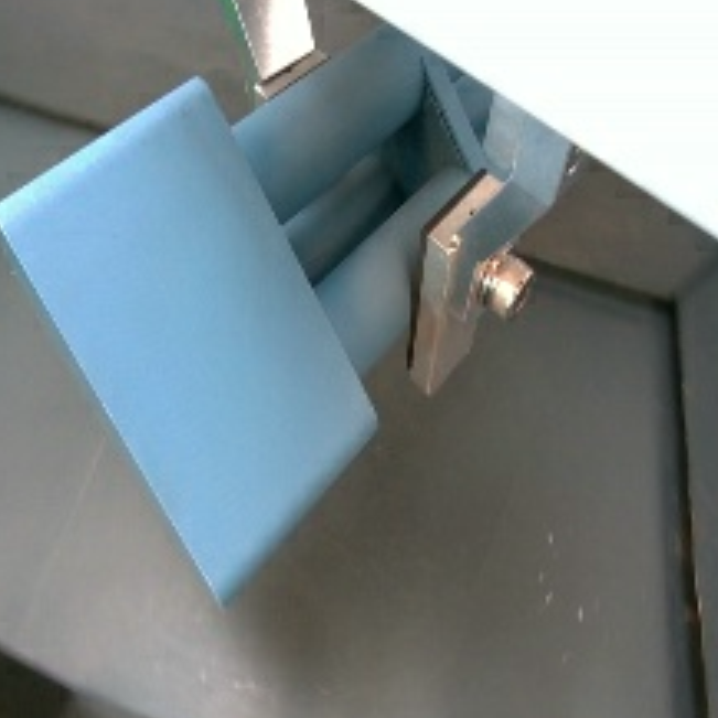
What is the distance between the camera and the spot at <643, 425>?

About 0.244 m.

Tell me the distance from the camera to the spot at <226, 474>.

About 0.091 m.

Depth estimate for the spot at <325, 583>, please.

About 0.203 m.

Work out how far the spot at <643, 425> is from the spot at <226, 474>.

About 0.219 m.

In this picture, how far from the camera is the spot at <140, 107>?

About 0.296 m.

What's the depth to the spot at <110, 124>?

About 0.301 m.

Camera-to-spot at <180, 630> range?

About 0.191 m.

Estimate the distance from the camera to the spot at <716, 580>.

About 0.199 m.

